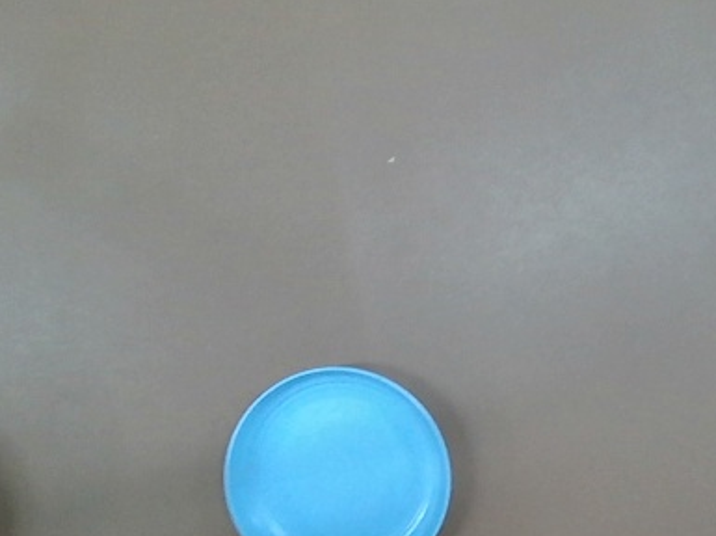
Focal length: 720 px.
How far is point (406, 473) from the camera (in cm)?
63.4
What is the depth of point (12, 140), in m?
0.633
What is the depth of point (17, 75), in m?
0.629
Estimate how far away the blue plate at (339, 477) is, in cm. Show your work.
Real span: about 19.5 cm
Edges: (225, 478), (449, 478)
Span in the image = 449 - 225 = 224 px
Depth = focal length * real span / span in the image = 720 * 19.5 / 224 = 62.7 cm
